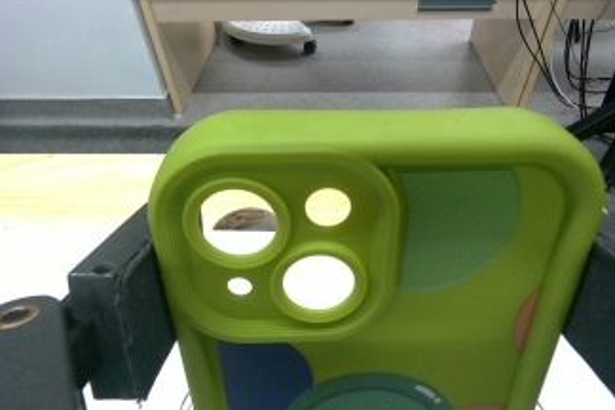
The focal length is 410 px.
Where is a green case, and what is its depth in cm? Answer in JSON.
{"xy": [390, 306], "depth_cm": 7.8}
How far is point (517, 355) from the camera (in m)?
0.08
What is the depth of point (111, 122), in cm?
144.0
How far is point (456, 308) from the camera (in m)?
0.08
